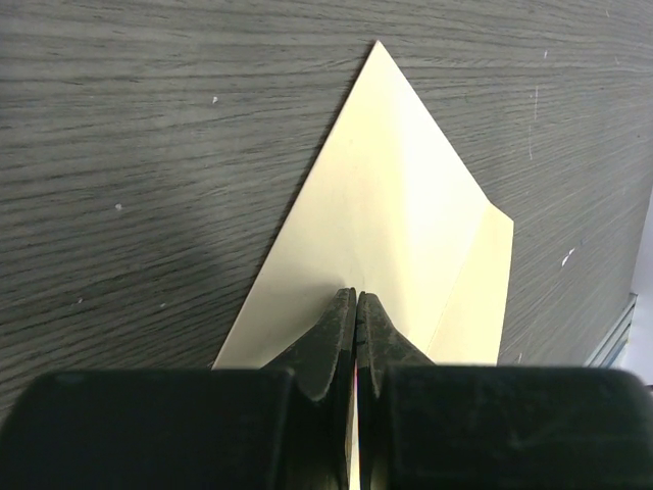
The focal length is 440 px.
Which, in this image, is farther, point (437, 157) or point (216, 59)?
point (437, 157)

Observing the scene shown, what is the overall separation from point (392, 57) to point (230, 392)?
5.27 inches

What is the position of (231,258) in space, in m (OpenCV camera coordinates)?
(-0.025, 0.004, 0.118)

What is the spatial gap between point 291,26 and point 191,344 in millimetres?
86

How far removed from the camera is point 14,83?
8.0cm

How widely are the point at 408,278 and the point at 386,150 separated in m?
0.055

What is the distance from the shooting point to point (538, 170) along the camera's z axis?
0.808ft

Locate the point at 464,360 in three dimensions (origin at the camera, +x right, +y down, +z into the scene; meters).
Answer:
(0.074, 0.062, 0.230)

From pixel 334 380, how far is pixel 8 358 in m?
0.064

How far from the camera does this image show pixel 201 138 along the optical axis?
0.105m

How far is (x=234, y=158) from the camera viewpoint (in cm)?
11.2

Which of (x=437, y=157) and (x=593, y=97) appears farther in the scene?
(x=593, y=97)

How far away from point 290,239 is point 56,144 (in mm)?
62

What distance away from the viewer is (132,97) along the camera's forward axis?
93 mm

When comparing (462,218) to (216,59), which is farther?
(462,218)

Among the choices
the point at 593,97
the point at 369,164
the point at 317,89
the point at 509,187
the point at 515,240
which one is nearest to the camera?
the point at 317,89

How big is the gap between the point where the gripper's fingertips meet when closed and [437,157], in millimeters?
68

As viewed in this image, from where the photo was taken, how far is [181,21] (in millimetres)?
96

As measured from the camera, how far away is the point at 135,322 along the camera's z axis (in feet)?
0.342

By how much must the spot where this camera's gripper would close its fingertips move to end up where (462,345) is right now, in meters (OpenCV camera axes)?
(0.062, 0.034, 0.077)

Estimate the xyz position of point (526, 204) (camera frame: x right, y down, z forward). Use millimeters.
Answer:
(115, -23, 245)

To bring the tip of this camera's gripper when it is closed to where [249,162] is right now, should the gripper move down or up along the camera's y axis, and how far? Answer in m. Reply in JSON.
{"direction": "up", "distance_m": 0.040}

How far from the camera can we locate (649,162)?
1.487 ft

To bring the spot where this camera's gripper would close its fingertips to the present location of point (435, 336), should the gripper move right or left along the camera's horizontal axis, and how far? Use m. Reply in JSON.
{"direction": "right", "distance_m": 0.042}

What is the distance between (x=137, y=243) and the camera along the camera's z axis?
0.330 ft

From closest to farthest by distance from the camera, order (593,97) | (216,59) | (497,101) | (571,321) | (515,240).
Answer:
1. (216,59)
2. (497,101)
3. (515,240)
4. (593,97)
5. (571,321)
